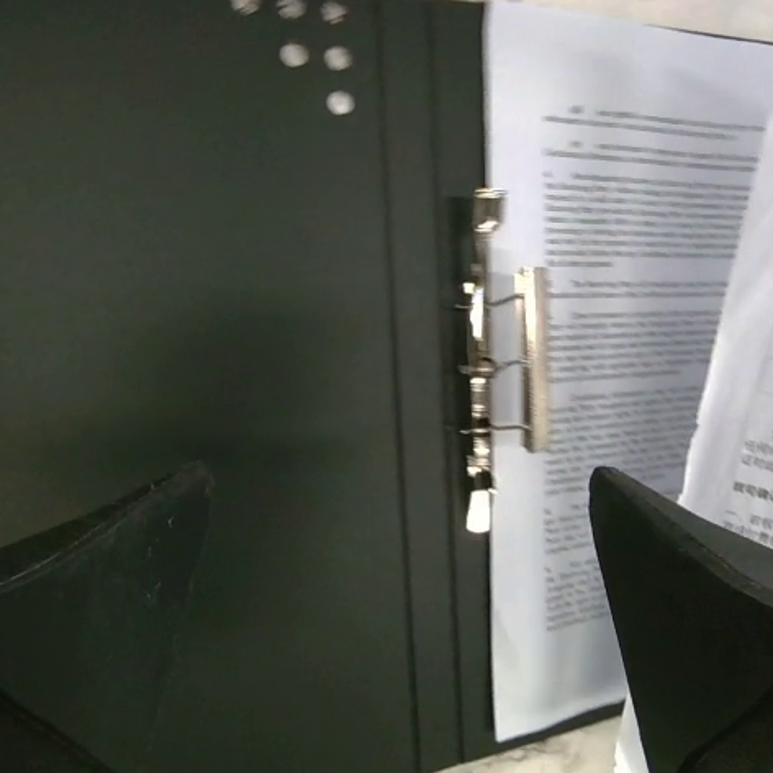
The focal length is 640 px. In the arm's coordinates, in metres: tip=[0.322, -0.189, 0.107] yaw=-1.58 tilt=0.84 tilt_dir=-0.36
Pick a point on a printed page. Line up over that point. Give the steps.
Printed page: pixel (628, 126)
Going straight down, the gripper lands at: (318, 430)
Gap right in the picture ≈ 0.130 m
Gap up in the picture ≈ 0.120 m
Picture right, in the arm's axes = (cos(yaw), sin(yaw)) = (cos(-1.58), sin(-1.58)) = (-0.009, -1.000)
Picture up, in the arm's axes = (-sin(yaw), cos(yaw)) = (1.000, -0.009)
Move = gap right · picture right + gap up · picture up = 0.130 · (-0.009, -1.000) + 0.120 · (1.000, -0.009) = (0.119, -0.131) m
Target = tip + move = (0.322, -0.189) + (0.119, -0.131) = (0.441, -0.320) m
Length of the move = √(0.119² + (-0.131)²) = 0.177 m
Lined up already (within 0.02 m)? 0.177 ≥ 0.02, so no
